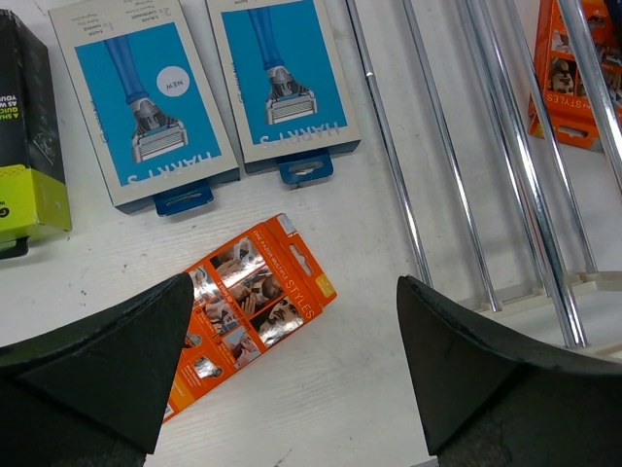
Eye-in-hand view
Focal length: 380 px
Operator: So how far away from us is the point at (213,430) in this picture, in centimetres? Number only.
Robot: 34
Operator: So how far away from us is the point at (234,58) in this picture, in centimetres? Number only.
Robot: 35
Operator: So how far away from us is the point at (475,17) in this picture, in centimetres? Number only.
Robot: 21
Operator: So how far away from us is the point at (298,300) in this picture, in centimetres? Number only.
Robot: 34
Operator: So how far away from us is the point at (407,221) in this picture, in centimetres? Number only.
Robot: 38
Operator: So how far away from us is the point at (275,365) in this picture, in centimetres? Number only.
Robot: 36
